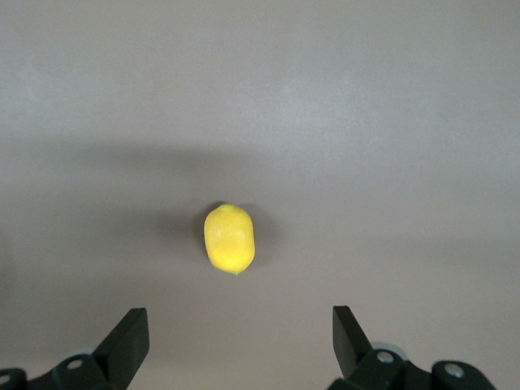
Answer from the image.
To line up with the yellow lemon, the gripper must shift left.
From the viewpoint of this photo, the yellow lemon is 348 millimeters away.
